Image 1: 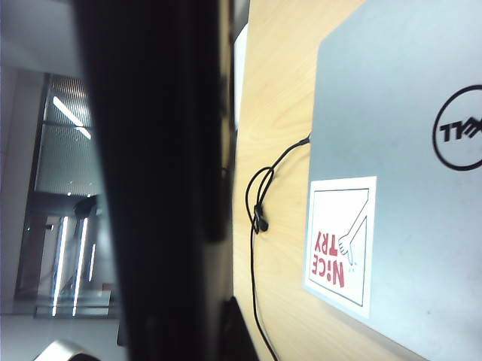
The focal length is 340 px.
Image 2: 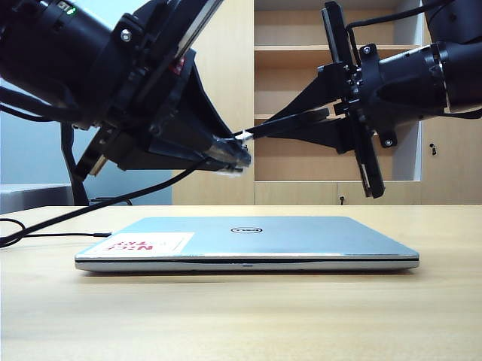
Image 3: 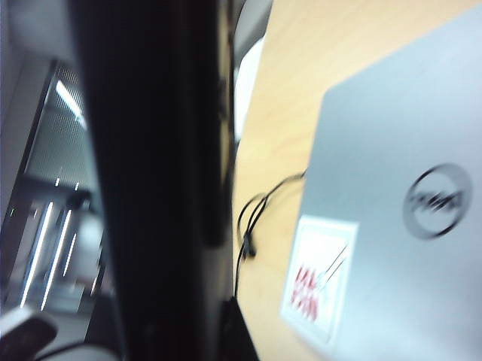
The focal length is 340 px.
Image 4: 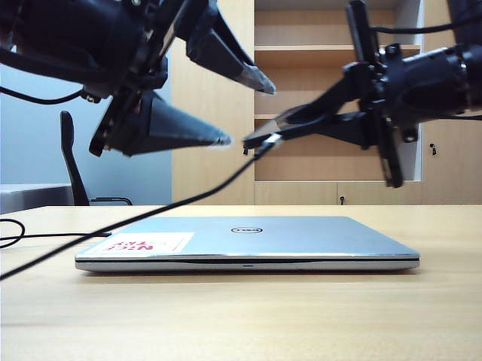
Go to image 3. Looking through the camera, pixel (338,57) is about 0.39m away.
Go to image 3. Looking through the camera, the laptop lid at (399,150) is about 0.23m away.
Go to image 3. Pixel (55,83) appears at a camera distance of 4.41m.
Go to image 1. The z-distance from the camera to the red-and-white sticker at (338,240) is 0.26m.
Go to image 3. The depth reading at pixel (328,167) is 0.31m.
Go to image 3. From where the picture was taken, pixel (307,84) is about 0.46m away.
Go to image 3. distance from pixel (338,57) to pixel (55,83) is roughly 4.87m
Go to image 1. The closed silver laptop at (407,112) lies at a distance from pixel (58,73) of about 5.01m.
